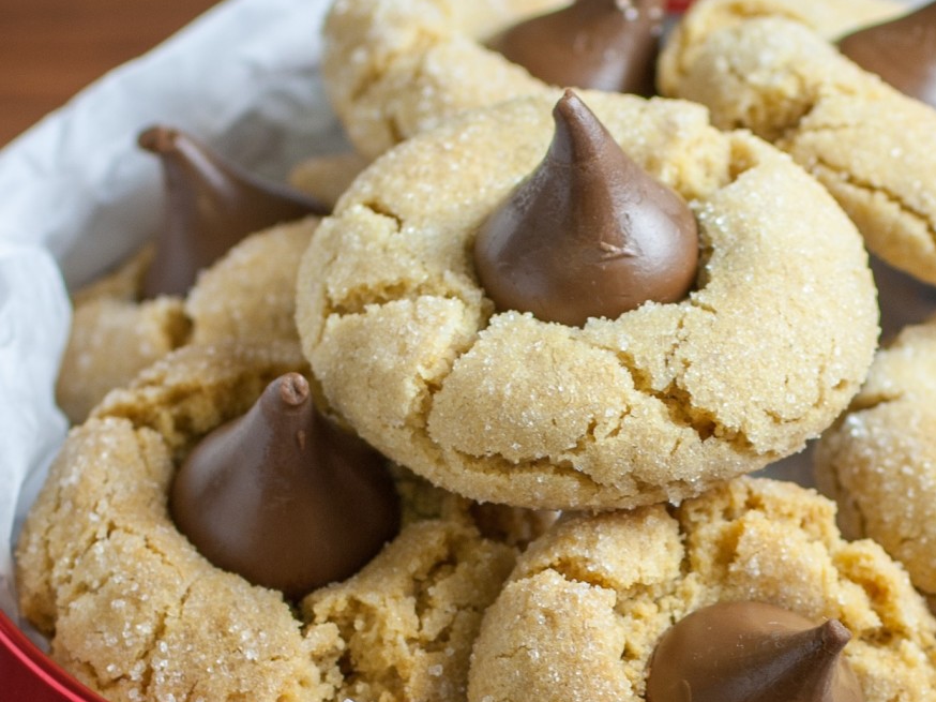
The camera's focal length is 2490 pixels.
- How wide do my fingers need to spread to hold the chocolate kiss pressed into cookie at <587, 229>?
- 2.2 cm
- the peanut butter blossom cookie at <588, 303>, width
- 5.6 cm
- Need depth of the peanut butter blossom cookie at <588, 303> from the camera.
- 24.4 cm
